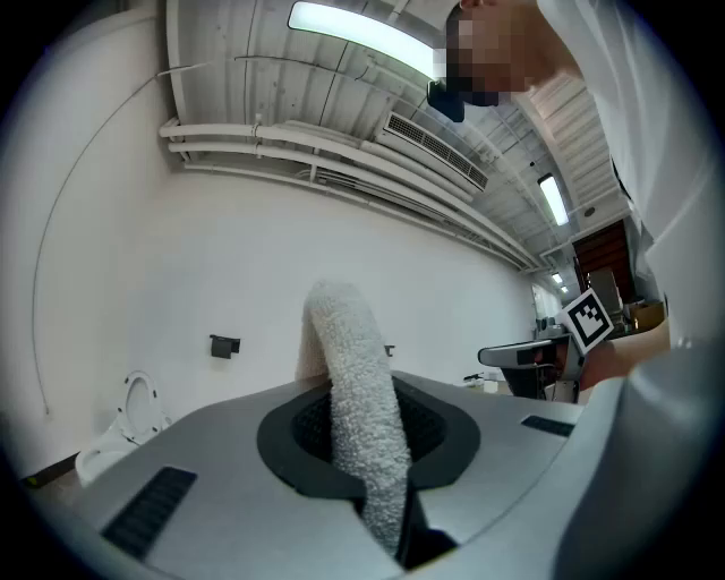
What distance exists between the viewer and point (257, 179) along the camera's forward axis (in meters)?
1.445

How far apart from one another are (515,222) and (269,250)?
372.2 centimetres

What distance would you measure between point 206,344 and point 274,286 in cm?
68.0

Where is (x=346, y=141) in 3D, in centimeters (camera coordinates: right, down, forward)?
(-15.3, -140.7, 133.4)

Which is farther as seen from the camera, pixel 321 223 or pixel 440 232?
pixel 440 232

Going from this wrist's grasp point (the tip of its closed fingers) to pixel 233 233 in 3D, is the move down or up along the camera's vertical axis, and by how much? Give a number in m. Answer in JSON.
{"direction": "up", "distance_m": 0.513}

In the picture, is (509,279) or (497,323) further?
(509,279)

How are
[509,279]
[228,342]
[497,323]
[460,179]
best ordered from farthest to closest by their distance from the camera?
1. [509,279]
2. [497,323]
3. [460,179]
4. [228,342]

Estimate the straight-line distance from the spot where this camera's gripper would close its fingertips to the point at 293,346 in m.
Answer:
1.251

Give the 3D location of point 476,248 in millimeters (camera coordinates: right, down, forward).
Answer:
(2005, -682, 2626)

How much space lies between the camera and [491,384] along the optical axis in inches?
49.68

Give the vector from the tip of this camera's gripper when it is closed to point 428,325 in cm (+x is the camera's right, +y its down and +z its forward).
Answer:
(69.4, 35.0, 159.1)

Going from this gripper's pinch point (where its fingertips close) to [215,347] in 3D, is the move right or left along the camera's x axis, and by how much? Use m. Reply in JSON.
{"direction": "left", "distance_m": 0.971}

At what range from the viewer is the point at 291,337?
1.196m

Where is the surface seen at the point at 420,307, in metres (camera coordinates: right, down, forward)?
(0.620, 0.213, 1.734)

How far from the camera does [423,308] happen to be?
173.9 cm

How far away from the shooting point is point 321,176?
158.3 centimetres

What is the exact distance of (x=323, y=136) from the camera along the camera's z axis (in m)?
1.199

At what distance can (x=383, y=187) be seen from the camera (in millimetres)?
1725

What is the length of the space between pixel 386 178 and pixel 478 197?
1535mm

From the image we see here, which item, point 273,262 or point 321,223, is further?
point 321,223

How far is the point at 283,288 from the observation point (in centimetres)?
127.5

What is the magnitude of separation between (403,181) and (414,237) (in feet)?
2.224

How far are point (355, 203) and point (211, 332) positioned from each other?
184.5 cm

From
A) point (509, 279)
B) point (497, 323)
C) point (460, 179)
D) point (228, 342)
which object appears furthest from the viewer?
point (509, 279)

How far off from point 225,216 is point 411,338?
2072 millimetres

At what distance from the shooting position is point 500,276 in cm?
273.8
